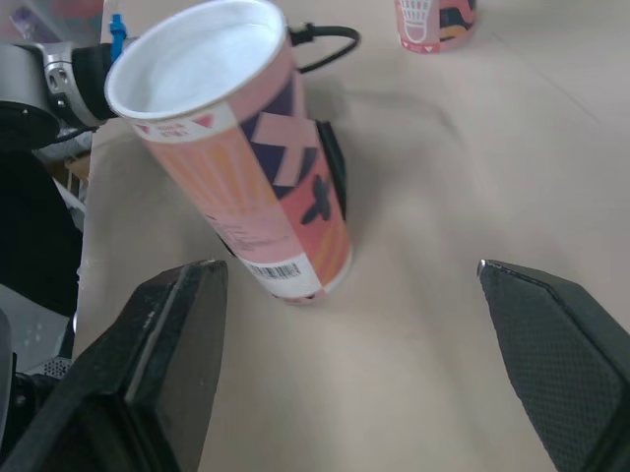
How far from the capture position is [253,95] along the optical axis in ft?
0.426

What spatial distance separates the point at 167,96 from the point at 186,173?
2.9 centimetres

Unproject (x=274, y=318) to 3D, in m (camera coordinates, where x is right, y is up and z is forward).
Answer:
(-0.024, -0.047, 0.225)

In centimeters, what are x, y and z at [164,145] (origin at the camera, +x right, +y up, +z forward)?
(-5.4, 3.3, 13.8)

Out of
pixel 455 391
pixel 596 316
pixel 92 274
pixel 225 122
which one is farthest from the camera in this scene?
pixel 92 274

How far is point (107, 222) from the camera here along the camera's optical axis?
1.025 feet

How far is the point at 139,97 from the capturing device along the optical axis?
0.481ft

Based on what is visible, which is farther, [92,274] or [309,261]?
[92,274]

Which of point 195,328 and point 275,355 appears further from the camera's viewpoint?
point 275,355

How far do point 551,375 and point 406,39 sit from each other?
327 millimetres

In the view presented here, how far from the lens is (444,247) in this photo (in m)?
0.223

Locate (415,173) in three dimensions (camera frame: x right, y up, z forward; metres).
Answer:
(0.067, 0.042, 0.258)

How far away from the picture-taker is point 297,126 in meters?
0.153

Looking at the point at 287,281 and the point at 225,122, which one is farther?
the point at 287,281

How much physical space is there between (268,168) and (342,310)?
100 mm

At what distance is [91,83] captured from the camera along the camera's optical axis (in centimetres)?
29.7

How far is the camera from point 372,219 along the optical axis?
9.67 inches

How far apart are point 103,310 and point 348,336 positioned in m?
0.171

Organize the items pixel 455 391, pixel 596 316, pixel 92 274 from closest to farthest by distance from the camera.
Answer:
pixel 596 316 < pixel 455 391 < pixel 92 274

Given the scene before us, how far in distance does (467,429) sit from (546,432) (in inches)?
4.19

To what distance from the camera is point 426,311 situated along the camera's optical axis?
0.205m

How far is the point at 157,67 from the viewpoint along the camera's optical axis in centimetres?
15.6

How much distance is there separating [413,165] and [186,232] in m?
0.168
